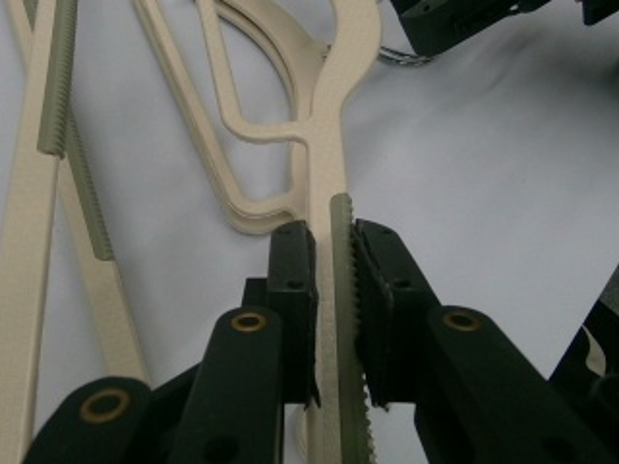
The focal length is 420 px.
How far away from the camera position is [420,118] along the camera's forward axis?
0.214 metres

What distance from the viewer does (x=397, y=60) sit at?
22.5 centimetres

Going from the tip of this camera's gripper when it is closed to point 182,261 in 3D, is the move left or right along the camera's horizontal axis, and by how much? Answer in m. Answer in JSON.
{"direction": "left", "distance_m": 0.054}

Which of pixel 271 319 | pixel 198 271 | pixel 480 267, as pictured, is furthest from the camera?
pixel 480 267

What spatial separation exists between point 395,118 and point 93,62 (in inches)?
5.79

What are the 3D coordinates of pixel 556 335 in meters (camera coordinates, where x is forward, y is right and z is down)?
(0.179, 0.102, 0.043)

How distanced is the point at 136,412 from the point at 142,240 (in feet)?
0.399

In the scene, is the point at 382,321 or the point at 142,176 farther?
the point at 142,176

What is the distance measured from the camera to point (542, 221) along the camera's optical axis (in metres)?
0.202

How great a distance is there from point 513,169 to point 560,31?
0.115 m

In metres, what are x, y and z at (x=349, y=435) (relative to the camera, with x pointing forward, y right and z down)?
(0.072, 0.007, 0.035)

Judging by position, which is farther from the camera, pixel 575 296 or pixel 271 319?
pixel 575 296

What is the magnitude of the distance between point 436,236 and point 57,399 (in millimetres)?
159

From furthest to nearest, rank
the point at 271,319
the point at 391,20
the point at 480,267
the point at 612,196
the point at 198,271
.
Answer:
1. the point at 391,20
2. the point at 612,196
3. the point at 480,267
4. the point at 198,271
5. the point at 271,319

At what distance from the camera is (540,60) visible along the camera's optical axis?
24.7 centimetres

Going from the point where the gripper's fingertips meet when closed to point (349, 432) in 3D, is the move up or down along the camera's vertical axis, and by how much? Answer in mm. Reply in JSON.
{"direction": "down", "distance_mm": 27}

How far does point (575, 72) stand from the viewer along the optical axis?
0.814ft

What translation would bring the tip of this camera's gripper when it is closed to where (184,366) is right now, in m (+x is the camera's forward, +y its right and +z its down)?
(0.033, -0.048, 0.040)

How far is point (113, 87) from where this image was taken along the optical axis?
0.188m

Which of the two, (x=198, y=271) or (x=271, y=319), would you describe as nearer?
(x=271, y=319)

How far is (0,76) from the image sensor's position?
0.180m

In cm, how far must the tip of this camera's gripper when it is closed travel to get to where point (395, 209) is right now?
8.5

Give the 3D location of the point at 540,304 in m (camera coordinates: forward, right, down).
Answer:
(0.183, 0.098, 0.031)

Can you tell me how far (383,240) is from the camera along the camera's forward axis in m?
0.086

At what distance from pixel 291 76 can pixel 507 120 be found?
11.6 centimetres

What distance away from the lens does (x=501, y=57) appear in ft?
0.797

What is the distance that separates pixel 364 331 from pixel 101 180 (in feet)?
0.451
